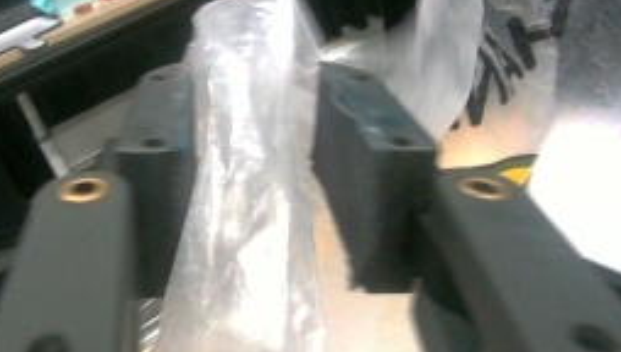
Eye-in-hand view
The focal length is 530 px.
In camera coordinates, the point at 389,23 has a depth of 142 centimeters.
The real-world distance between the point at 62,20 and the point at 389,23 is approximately 82 centimeters.
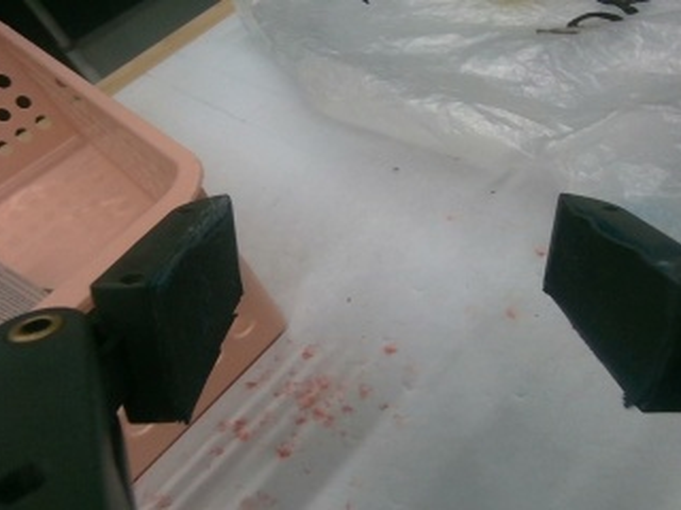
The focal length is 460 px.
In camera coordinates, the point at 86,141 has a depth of 34 centimeters.
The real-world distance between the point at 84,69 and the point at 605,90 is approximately 162 centimeters.
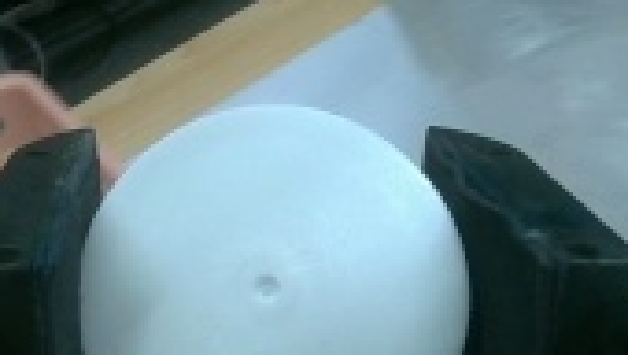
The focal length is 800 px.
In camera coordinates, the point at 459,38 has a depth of 43 centimeters.
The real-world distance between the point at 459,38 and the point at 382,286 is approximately 35 centimeters.
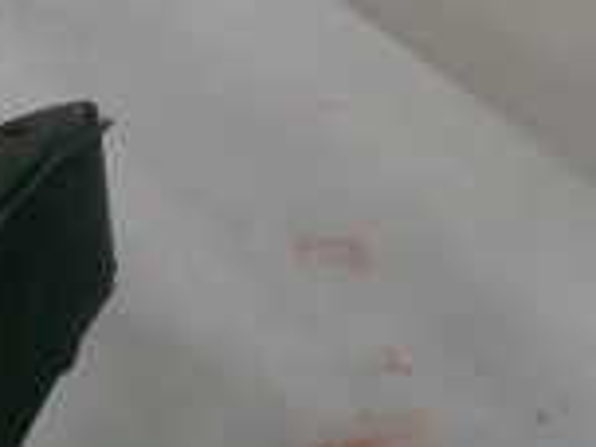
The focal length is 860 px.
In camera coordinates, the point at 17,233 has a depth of 8 centimeters.
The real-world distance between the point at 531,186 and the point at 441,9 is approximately 7 centimeters.
